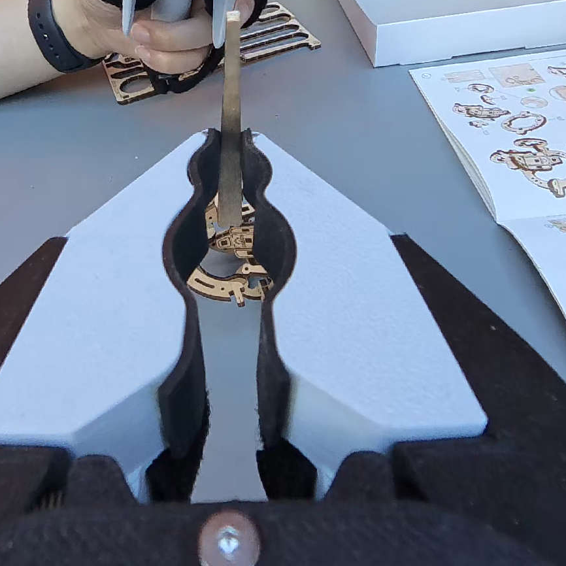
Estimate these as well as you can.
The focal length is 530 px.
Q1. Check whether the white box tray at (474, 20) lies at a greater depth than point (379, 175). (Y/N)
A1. Y

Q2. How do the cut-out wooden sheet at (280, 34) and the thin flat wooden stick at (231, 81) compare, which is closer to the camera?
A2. the thin flat wooden stick

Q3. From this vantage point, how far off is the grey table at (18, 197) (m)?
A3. roughly 0.301 meters

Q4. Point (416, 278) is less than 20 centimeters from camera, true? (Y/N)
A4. Y

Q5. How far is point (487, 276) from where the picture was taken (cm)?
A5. roughly 25.0 centimeters

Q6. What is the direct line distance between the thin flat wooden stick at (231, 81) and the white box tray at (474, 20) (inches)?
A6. roughly 11.8 inches

